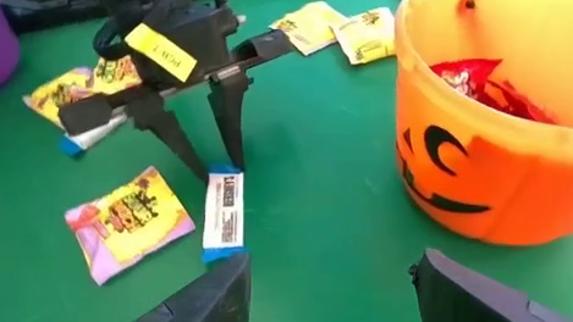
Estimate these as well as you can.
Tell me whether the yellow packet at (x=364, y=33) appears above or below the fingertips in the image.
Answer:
above
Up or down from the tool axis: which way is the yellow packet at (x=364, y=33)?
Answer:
up
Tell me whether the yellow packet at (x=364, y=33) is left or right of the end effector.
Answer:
right
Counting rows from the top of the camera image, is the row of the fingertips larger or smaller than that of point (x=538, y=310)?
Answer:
smaller
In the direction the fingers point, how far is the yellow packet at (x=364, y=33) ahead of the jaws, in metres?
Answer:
0.382
